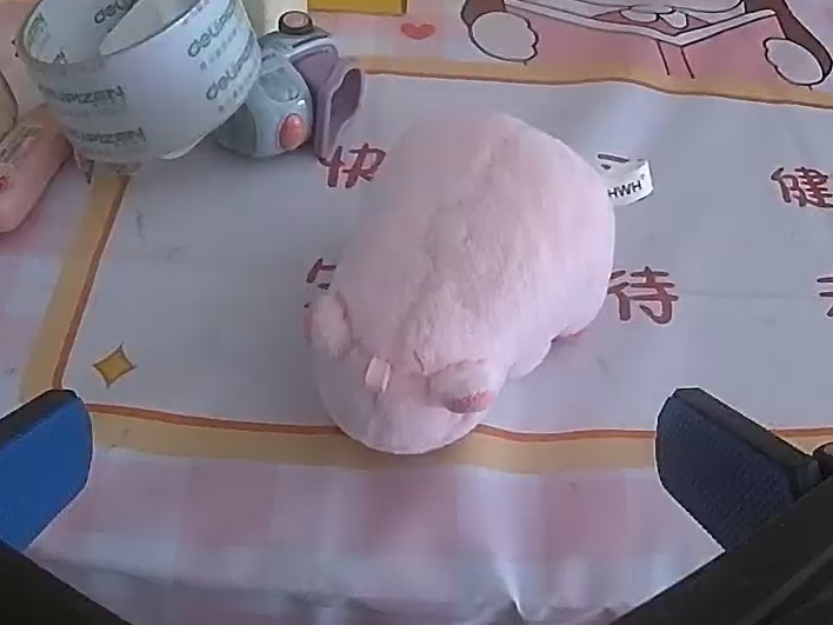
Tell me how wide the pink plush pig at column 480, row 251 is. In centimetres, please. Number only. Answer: 6
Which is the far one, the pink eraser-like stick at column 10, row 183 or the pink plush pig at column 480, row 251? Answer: pink eraser-like stick
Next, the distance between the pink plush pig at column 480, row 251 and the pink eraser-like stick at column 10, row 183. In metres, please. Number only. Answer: 0.18
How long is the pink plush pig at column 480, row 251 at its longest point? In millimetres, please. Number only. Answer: 99
